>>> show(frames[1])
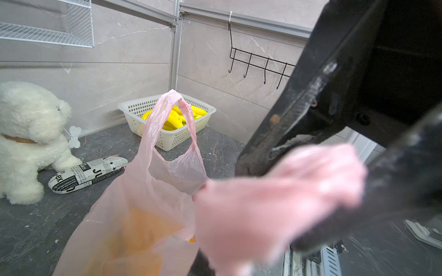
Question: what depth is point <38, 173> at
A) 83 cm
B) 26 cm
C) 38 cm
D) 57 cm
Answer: C

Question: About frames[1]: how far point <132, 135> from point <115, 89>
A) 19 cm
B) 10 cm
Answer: A

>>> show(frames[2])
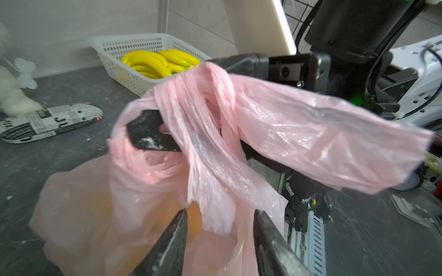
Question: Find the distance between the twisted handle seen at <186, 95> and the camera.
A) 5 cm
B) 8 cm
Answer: B

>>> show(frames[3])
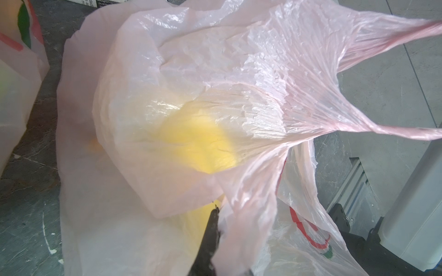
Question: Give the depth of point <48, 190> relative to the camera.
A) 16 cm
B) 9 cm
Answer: A

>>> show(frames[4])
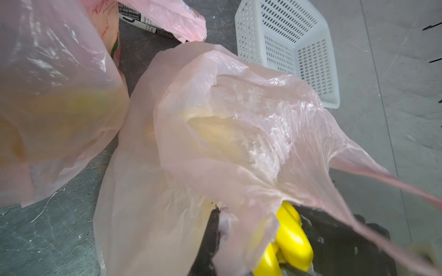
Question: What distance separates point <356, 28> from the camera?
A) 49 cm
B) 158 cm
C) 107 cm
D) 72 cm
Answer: A

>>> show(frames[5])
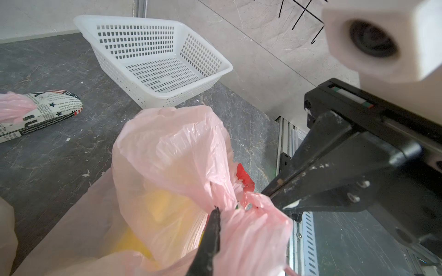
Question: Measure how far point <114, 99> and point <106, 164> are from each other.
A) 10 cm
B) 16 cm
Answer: B

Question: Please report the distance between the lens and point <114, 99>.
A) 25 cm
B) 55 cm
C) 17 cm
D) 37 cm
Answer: D

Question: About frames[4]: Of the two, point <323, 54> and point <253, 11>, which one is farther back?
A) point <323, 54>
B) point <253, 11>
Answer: A

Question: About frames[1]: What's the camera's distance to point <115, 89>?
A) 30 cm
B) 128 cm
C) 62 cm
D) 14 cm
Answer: C

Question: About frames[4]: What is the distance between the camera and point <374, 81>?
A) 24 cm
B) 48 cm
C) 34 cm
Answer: B

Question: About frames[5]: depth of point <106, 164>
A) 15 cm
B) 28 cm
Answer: B

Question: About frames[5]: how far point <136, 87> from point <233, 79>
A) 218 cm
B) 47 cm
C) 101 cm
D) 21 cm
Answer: B

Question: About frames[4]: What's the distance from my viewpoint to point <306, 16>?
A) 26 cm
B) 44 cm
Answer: B

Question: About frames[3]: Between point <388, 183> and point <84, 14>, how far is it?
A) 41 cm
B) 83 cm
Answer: B

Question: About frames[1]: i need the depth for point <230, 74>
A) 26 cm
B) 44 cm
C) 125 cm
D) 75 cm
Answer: D

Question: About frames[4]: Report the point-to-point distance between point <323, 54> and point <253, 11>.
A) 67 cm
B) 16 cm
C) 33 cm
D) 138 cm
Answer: C

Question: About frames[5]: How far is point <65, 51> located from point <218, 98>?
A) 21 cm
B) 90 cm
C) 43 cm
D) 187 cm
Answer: C

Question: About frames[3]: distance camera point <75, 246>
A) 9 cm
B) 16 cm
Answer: B

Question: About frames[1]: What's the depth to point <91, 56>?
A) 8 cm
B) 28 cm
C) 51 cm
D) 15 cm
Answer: C

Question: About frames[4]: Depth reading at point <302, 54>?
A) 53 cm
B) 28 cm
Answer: A

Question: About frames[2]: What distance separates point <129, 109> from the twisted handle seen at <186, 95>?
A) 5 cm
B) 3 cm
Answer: B

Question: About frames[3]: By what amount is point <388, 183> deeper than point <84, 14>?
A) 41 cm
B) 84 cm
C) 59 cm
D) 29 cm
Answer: D

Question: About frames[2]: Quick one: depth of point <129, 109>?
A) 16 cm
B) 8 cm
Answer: B

